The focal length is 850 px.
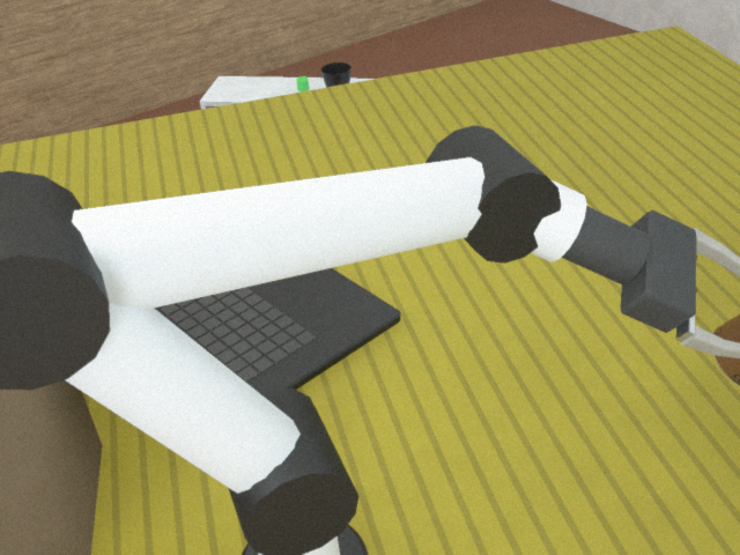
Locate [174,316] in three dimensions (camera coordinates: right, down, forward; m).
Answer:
(-0.219, 0.043, 0.947)

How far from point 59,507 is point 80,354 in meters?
0.283

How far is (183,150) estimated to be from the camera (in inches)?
50.62

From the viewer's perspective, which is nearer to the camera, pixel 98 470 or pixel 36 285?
pixel 36 285

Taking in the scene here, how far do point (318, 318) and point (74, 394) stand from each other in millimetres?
280

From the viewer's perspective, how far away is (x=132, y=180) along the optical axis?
1223mm

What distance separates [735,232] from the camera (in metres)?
1.023

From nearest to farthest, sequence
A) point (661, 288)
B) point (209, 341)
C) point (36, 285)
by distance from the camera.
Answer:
point (36, 285) < point (661, 288) < point (209, 341)

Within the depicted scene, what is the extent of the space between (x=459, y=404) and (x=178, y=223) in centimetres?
43.9

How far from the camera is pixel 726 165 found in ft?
3.760

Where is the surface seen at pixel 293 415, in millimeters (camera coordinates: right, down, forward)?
(-53, 95, 583)

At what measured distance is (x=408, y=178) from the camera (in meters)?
0.589

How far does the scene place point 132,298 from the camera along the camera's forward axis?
45.2 centimetres

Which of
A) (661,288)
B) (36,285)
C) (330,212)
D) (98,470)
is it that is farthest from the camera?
(98,470)

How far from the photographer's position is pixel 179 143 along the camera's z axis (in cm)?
130.5

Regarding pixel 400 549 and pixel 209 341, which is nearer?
pixel 400 549

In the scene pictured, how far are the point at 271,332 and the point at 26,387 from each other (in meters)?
0.496

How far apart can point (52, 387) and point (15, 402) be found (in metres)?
0.093

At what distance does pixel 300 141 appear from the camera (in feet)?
4.213

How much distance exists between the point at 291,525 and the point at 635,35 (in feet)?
4.096

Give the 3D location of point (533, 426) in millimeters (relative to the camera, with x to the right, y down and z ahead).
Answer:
(154, 140, 800)

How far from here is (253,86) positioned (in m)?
2.505

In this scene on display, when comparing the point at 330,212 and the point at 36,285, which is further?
the point at 330,212
